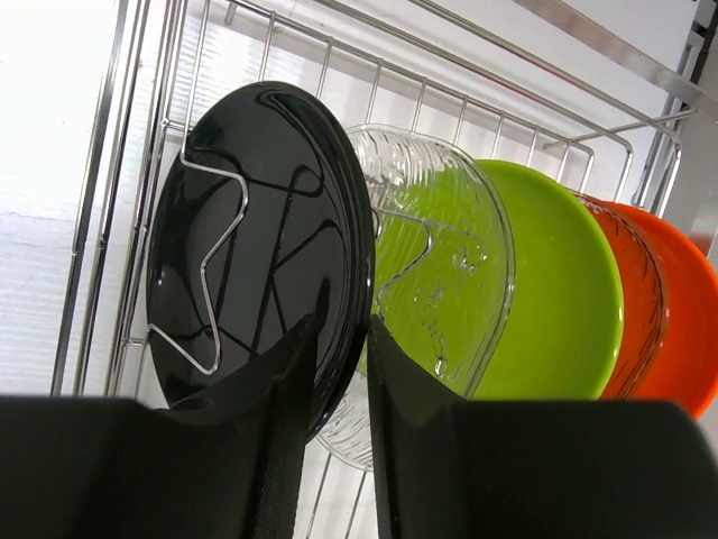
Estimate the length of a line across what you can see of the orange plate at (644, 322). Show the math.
Actual span ≈ 7.8 cm
Opposite edges: (617, 215), (637, 385)
Span in the image = √((637 − 617)² + (385 − 215)²) = 171 px
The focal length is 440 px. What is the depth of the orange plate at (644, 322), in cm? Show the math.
Distance from the camera = focal length × actual span / span in the image = 440 × 7.8 / 171 = 20.1 cm
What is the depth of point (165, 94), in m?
0.219
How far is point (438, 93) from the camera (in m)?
0.277
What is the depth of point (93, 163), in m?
0.214
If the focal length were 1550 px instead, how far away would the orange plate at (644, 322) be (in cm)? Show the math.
Distance from the camera = focal length × actual span / span in the image = 1550 × 7.8 / 171 = 70.7 cm
